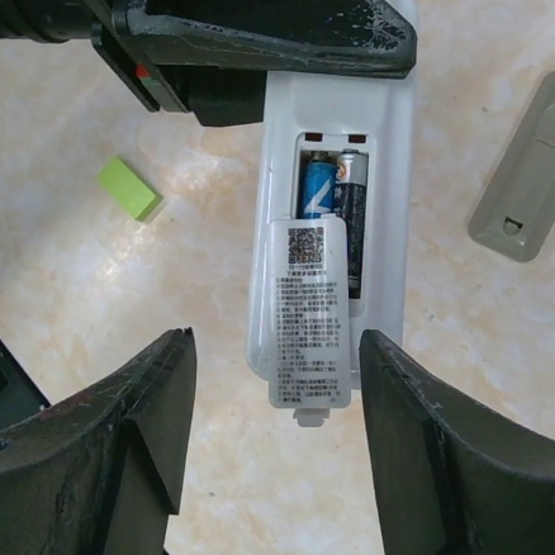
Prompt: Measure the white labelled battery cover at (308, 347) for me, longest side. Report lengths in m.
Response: 0.056 meters

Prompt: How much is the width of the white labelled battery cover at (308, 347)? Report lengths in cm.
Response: 2.3 centimeters

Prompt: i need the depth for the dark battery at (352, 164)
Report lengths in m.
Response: 0.169 meters

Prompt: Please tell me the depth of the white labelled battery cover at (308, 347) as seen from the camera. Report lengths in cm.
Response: 16.2 centimeters

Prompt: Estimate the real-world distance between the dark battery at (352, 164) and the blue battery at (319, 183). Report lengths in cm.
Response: 1.2 centimeters

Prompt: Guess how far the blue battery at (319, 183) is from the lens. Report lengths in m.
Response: 0.171 meters

